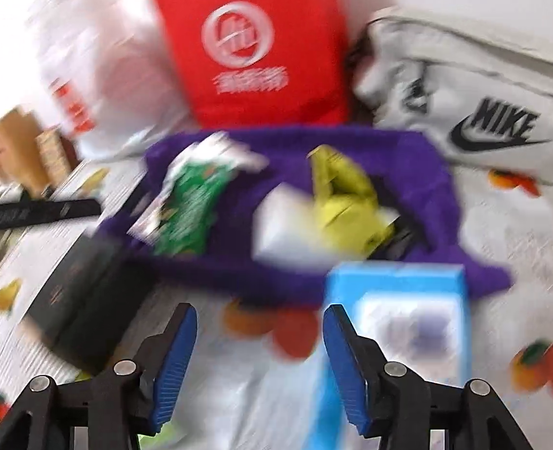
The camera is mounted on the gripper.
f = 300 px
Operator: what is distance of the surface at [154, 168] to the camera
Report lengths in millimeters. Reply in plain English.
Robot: The surface at [154, 168] sits about 356 mm away.
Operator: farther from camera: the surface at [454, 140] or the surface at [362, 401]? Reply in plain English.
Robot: The surface at [454, 140] is more distant.
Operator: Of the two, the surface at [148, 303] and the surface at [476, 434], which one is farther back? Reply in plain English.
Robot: It would be the surface at [148, 303].
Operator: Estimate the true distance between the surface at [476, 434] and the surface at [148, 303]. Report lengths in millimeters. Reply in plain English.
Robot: Approximately 275 mm.
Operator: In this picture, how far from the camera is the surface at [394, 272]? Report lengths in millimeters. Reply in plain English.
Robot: 176 mm.
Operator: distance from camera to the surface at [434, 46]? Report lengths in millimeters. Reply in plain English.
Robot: Roughly 253 mm from the viewpoint.
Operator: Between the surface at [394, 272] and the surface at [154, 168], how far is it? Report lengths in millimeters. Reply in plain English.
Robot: Straight line: 308 mm.
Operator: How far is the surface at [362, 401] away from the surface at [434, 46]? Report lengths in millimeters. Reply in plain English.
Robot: Looks like 340 mm.
